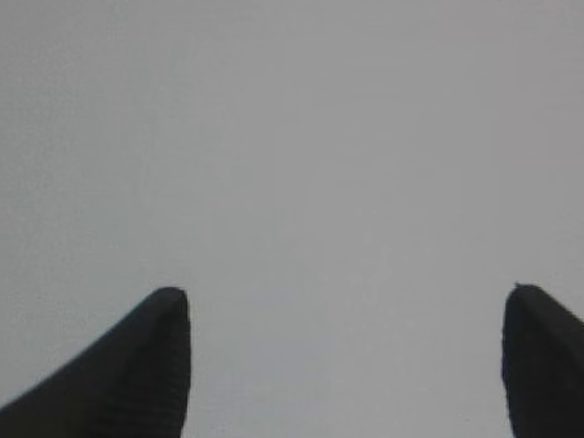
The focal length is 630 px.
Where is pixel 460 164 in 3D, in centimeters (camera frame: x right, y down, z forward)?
(13.5, -4.3, 50.0)

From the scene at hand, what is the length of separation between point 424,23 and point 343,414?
33.0 centimetres

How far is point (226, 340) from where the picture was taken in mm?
528

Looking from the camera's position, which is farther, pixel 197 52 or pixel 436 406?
pixel 436 406

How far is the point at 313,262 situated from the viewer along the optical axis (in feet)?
1.688

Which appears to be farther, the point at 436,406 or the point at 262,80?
the point at 436,406

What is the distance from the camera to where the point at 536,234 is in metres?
0.521

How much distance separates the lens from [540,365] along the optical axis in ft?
0.324

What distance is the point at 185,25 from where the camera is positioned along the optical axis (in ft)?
1.498

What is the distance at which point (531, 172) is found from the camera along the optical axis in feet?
1.660

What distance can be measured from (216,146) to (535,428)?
15.80 inches

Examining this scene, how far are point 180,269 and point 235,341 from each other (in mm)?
76

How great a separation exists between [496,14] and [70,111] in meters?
0.325

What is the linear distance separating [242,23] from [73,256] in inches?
8.53

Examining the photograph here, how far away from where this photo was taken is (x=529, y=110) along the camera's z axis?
1.608ft

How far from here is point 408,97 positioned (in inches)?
18.94

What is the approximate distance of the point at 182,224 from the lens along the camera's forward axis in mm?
498

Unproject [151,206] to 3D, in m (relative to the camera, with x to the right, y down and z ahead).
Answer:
(-0.106, -0.010, 0.492)

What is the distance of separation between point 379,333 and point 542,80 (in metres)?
0.245

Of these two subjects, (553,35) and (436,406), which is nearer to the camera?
(553,35)

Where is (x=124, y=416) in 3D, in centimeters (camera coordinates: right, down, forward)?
(-2.3, 2.7, 9.4)
